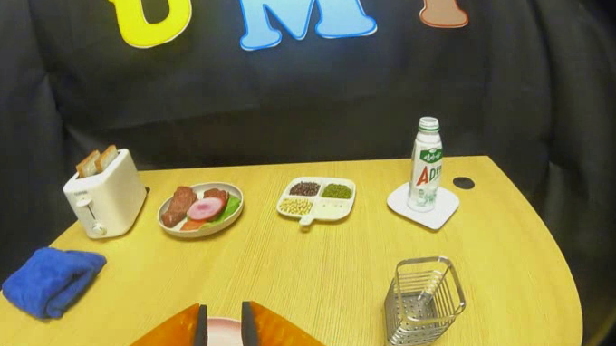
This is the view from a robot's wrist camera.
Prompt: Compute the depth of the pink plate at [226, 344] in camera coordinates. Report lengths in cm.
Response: 31

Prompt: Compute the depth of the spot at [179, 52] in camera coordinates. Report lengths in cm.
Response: 72

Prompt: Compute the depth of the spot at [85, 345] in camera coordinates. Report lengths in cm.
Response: 27

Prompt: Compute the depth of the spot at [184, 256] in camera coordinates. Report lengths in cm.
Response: 48

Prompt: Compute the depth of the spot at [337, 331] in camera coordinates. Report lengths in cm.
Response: 33

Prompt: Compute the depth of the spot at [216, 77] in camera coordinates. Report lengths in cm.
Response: 76

